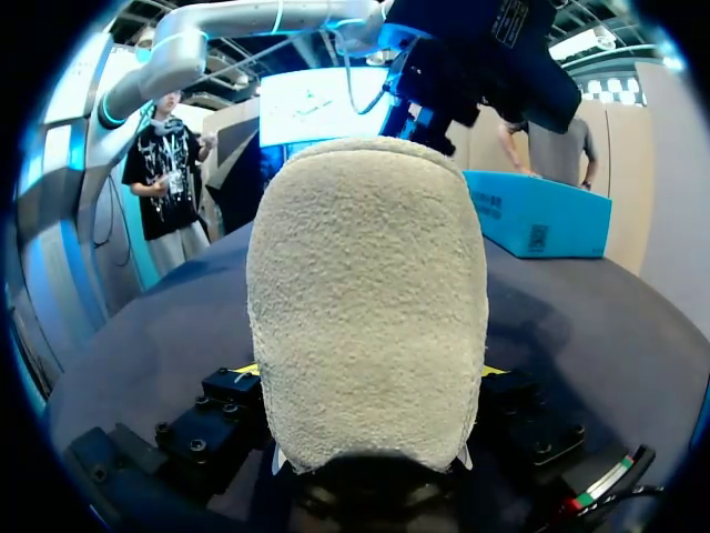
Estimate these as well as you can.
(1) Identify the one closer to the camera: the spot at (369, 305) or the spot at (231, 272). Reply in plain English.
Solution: The nearer one is the spot at (369, 305).
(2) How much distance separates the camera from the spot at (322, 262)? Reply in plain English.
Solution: 5.3 centimetres from the camera.
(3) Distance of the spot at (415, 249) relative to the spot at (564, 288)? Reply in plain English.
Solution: Approximately 31.9 centimetres.
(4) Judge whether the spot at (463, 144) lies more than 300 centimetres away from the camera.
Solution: No.
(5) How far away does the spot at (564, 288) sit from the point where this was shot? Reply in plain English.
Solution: Roughly 24.2 centimetres from the viewpoint.
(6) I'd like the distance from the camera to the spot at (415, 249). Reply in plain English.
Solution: 5.4 centimetres or so.
